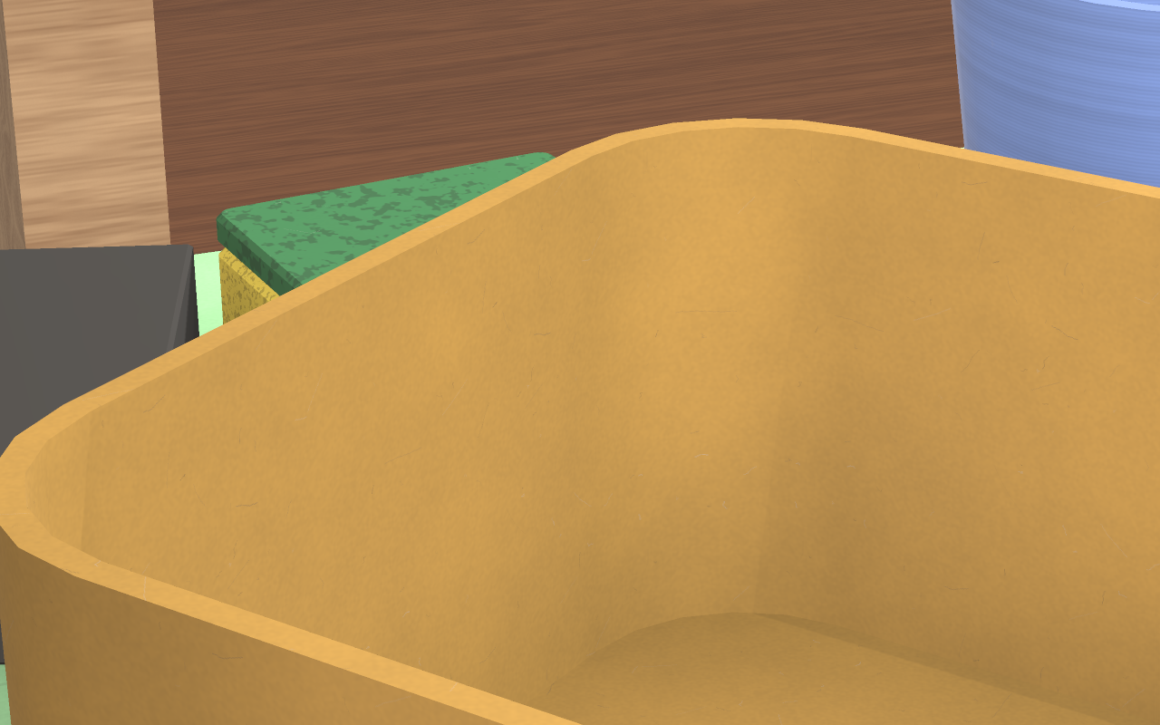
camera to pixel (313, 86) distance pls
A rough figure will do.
approx. 132 in

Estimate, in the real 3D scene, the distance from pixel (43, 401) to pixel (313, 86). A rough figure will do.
approx. 115 in

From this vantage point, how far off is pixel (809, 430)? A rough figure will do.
approx. 17 in

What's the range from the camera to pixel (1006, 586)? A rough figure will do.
approx. 16 in

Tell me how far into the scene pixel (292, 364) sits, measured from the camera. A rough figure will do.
approx. 14 in

